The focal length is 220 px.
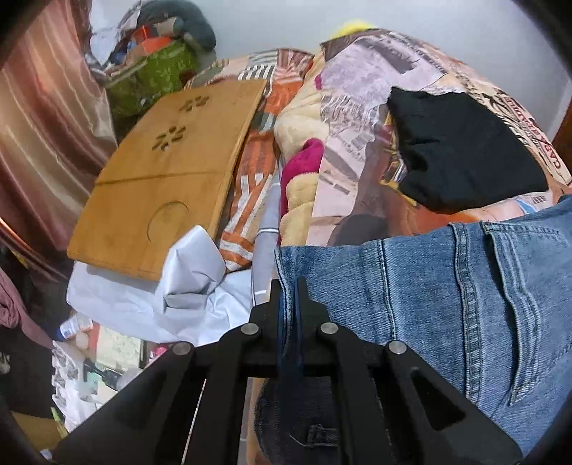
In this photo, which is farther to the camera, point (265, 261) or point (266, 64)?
point (266, 64)

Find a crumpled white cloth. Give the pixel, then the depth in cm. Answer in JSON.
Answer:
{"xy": [186, 283], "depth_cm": 20.1}

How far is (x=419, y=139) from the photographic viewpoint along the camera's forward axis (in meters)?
0.236

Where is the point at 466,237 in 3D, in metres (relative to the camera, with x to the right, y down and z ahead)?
(0.115, 0.004, 0.107)

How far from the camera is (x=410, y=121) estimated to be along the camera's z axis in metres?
0.250

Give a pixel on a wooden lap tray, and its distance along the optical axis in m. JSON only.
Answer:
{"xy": [168, 172], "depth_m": 0.306}

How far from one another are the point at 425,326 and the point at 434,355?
0.68 inches

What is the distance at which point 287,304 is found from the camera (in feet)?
0.339

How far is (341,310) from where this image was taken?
0.108m

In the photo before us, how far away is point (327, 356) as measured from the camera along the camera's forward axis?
67 millimetres

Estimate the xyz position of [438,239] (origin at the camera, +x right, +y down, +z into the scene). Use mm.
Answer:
(94, 5, 114)

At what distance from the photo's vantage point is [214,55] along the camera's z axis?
1020 mm

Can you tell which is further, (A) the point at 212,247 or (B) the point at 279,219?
(B) the point at 279,219

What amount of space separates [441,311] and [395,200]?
5.02 inches

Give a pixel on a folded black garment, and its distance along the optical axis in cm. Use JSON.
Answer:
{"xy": [465, 150], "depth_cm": 20.7}

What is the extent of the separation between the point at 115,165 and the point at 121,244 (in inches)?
8.47

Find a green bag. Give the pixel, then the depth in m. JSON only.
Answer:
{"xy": [157, 75], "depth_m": 0.757}

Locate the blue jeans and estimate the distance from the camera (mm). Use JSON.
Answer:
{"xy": [447, 286], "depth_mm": 97}

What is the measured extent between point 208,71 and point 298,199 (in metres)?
0.784

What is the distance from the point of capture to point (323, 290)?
0.115 metres

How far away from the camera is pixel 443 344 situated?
8.2 centimetres
